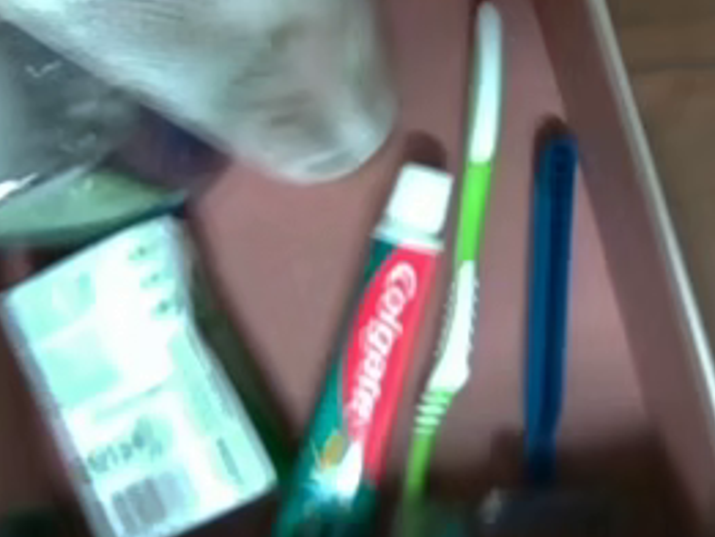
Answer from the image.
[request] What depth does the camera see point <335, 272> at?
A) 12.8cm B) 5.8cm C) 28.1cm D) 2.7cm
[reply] C
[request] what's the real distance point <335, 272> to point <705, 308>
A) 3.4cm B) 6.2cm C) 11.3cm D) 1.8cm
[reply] C
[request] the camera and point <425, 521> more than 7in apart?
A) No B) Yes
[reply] B
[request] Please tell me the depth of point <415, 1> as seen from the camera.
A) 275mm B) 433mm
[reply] A
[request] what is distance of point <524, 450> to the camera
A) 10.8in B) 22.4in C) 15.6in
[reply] A
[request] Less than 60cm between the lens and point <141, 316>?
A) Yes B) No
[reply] A
